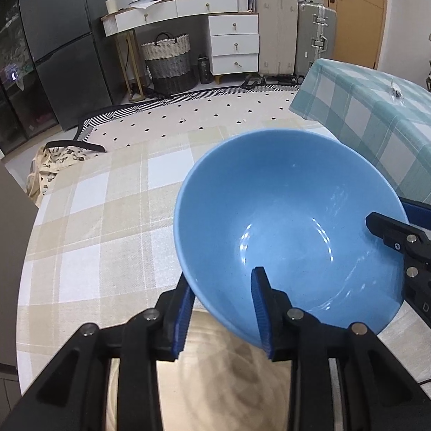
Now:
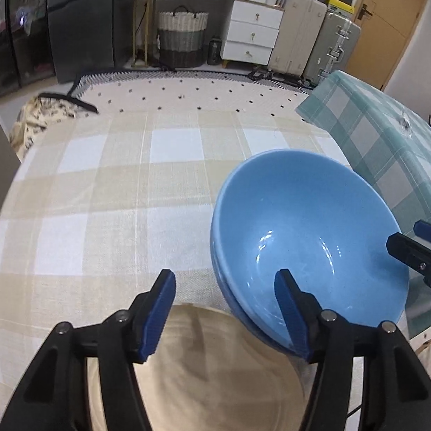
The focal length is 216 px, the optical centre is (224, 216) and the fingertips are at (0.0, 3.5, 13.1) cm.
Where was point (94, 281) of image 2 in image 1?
[110, 301]
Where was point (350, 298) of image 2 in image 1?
[349, 280]
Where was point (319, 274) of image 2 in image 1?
[313, 257]
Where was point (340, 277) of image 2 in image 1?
[337, 256]
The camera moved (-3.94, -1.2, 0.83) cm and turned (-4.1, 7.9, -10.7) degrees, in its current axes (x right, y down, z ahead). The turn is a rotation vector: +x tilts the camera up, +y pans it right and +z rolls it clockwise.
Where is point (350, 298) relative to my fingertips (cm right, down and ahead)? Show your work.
Same point in image 1: (349, 280)
Lens distortion: too large to triangulate
Depth ≈ 16.0 cm
Right of the camera ≈ 11.4 cm
Down from the camera ≈ 7.4 cm
Offset = (right, down, depth) - fingertips = (11.4, 7.4, 16.0) - (0.0, 3.5, 13.1) = (11.4, 3.9, 2.9) cm
Is that point where the fingertips would close? no
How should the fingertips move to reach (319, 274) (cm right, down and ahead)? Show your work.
Same point in image 1: (313, 257)
Lens distortion: large, but it has little effect on this depth
Without the rotation = (313, 257) rotated by (4.1, -7.9, 10.7) degrees = (272, 252)
Parallax in x = 272 - 319 = -47 px
Pixels from centre = 272 - 224 = 48 px
Depth = (focal length · move right - pixels from centre · move ahead) / parallax = (216 · (-3.94) - 48 · 0.83) / (-47) = (-851.04 - 39.84) / (-47) = -890.88 / (-47) = 19.0 cm
Right of the camera ≈ 9.2 cm
Down from the camera ≈ 5.6 cm
Offset = (right, down, depth) - fingertips = (9.2, 5.6, 19.0) - (0.0, 3.5, 13.1) = (9.2, 2.1, 5.9) cm
Is that point where the fingertips would close? no
